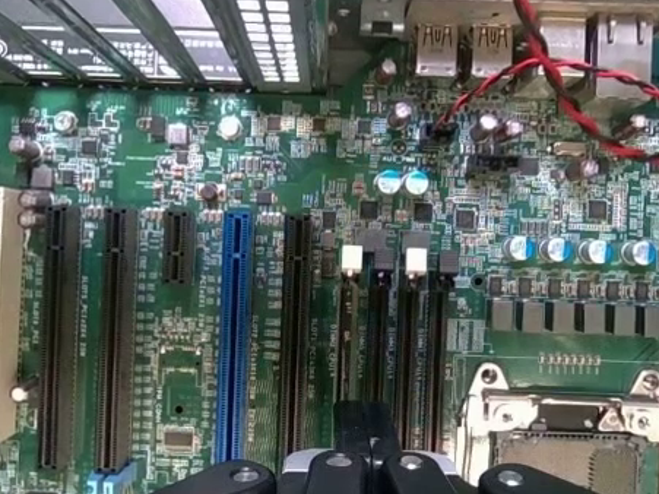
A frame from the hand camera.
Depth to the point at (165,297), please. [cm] 20.1 cm.
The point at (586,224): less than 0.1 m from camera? No.
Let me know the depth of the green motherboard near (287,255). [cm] 19.3 cm.
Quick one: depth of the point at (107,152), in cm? 20.1 cm.
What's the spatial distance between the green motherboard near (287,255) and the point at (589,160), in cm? 10.5 cm.
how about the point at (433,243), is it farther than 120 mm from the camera Yes.
